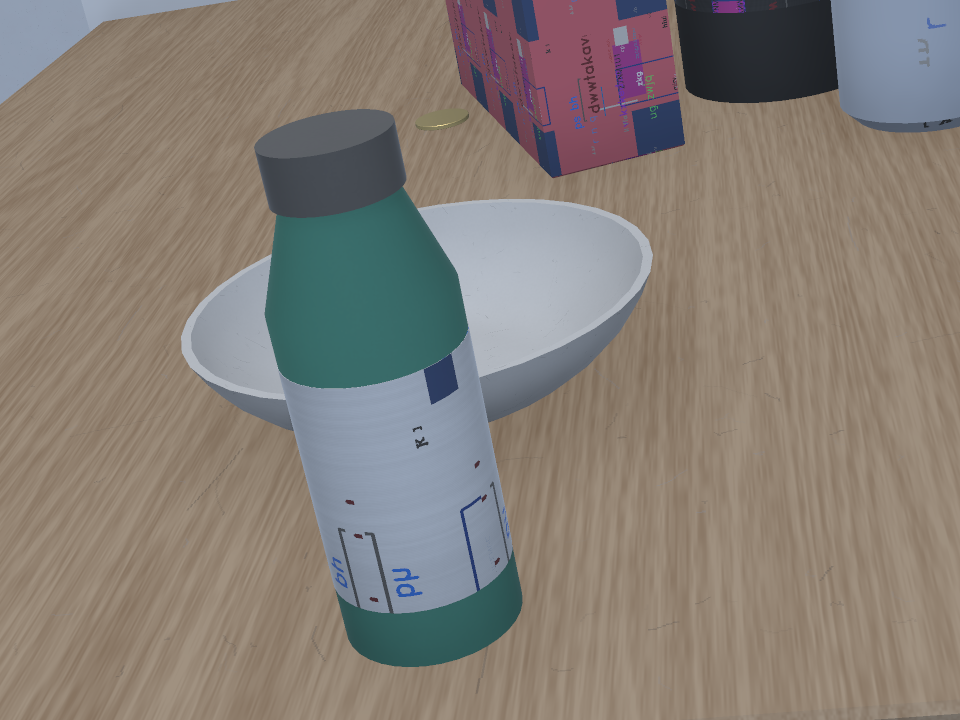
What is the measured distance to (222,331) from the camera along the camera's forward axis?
1.671ft

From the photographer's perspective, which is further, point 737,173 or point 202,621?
point 737,173

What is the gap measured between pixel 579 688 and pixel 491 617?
0.030m

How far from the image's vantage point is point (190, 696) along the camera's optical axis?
14.89 inches

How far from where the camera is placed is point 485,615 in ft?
1.221

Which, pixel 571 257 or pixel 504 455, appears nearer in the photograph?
pixel 504 455

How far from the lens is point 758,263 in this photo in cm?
54.5

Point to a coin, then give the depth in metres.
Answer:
[442, 119], 0.758 metres

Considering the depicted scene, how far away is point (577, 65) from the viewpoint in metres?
0.644

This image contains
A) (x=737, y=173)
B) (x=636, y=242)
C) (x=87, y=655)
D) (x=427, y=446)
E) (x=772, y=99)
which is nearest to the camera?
(x=427, y=446)

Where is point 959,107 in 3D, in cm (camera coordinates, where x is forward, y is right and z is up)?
(62.0, 18.3, 9.6)

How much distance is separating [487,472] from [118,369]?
235mm

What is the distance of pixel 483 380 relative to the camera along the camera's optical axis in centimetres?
42.9

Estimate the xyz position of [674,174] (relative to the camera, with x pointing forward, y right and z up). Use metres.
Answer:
(0.639, 0.076, 0.073)

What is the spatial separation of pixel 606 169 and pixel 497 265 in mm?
132

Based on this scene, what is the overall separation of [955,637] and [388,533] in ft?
0.406

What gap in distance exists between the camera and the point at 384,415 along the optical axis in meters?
0.345

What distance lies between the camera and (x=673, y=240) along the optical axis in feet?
1.894
